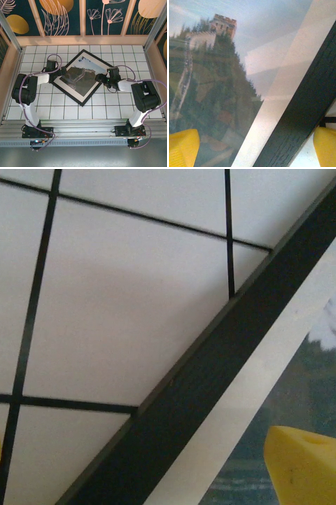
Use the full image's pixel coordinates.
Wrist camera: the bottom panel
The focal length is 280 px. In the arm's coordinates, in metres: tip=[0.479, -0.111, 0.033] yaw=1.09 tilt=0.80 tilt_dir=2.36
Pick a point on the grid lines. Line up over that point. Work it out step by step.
Grid lines: pixel (34, 289)
Spot straight below the gripper: (121, 437)
Error right in the picture ~ -0.038 m
Error up in the picture ~ 0.062 m
Picture right, in the arm's axes = (cos(yaw), sin(yaw)) = (cos(1.09), sin(1.09)) = (0.462, 0.887)
Picture up, in the arm's axes = (-sin(yaw), cos(yaw)) = (-0.887, 0.462)
Move = error right * picture right + error up * picture up = -0.038 * (0.462, 0.887) + 0.062 * (-0.887, 0.462) = (-0.073, -0.005) m
Goal = tip + move = (0.479, -0.111) + (-0.073, -0.005) = (0.406, -0.116) m
Length of the move = sqrt((-0.073)**2 + (-0.005)**2) = 0.073 m
Lined up to begin with (within 0.02 m)? 0.073 >= 0.02, so no
